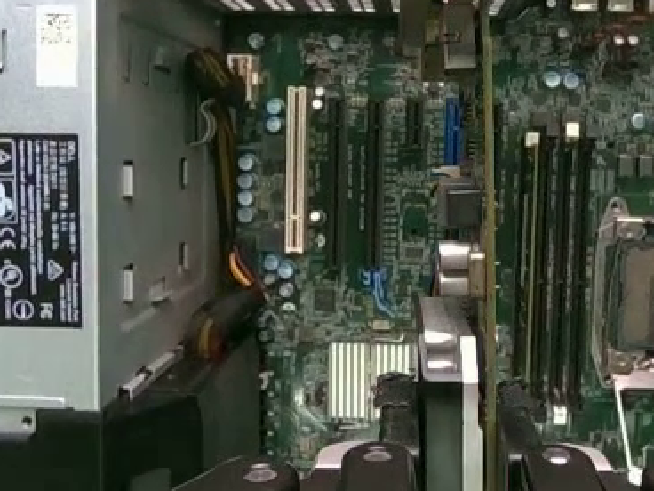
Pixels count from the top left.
[request] Tell me the distance from the viewpoint to point (130, 230). I need it in inches. Leave out the unit.
[reply] 10.6
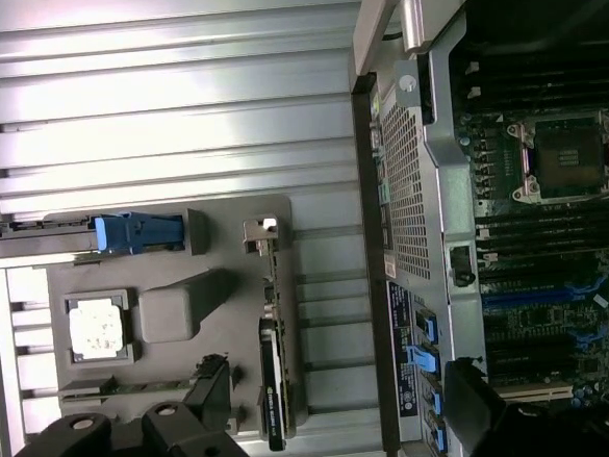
[request] Tell me the distance from the viewpoint to point (584, 130). I need it in inches. Leave out the unit.
[reply] 13.5
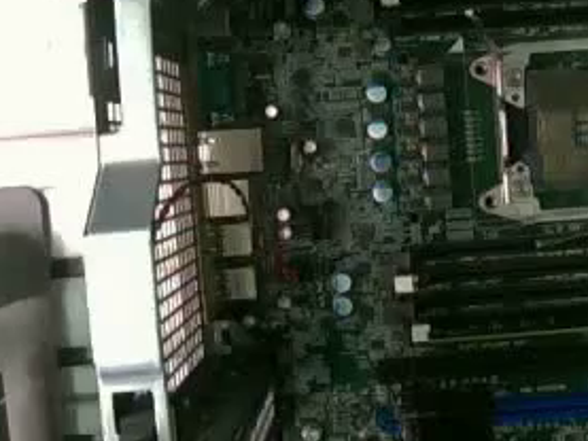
[request] Tell me the distance from the viewpoint to point (334, 346). I need it in inches. Leave out the unit.
[reply] 14.1
